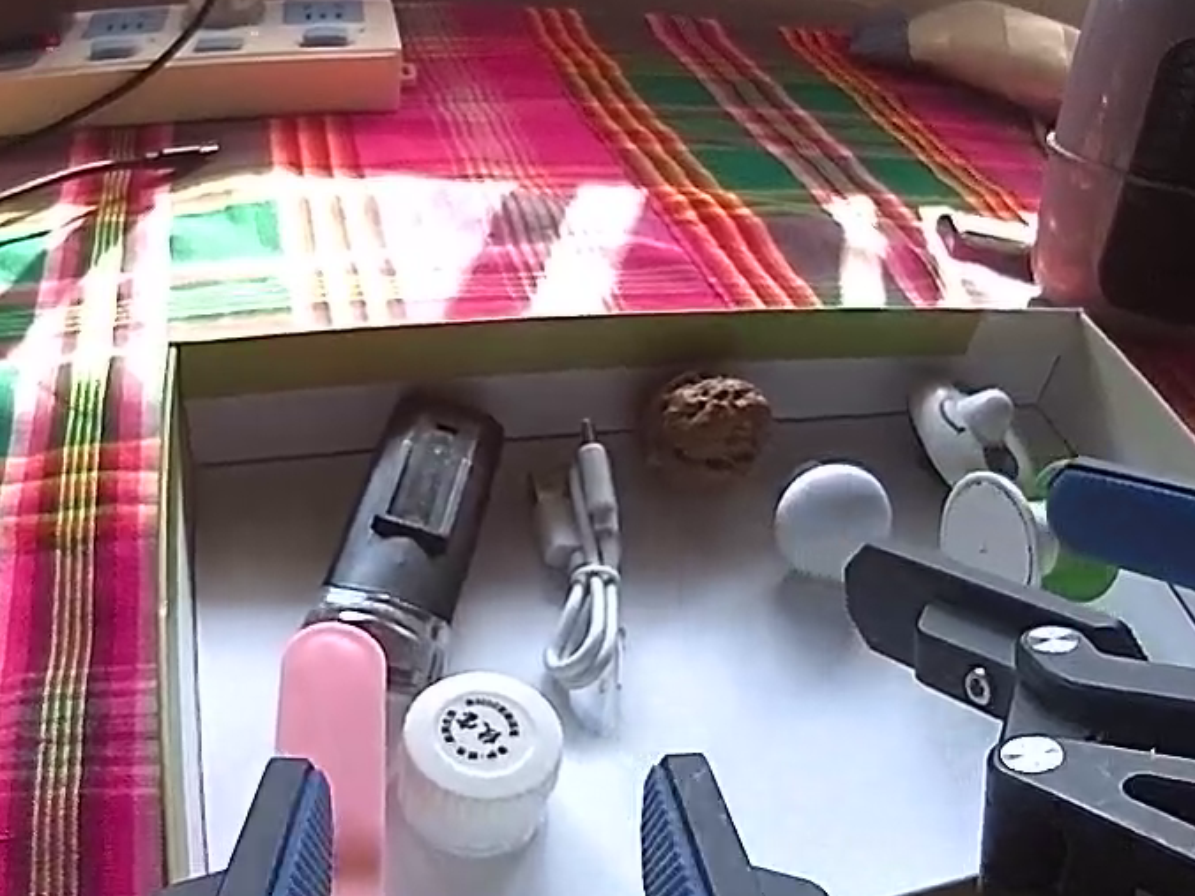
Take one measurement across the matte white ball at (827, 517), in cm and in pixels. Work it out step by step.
Real size: about 2.6 cm
Endpoints: (785, 559), (873, 475)
Size in the image = sqrt((873 - 785)^2 + (559 - 475)^2) = 122 px
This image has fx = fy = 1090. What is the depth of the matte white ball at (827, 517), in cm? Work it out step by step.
Depth = focal length * real size / size in the image = 1090 * 2.6 / 122 = 23.2 cm
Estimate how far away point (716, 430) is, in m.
0.231
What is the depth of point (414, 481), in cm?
21.5
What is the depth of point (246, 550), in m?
0.226
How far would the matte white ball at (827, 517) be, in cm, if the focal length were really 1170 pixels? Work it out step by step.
Depth = focal length * real size / size in the image = 1170 * 2.6 / 122 = 24.9 cm
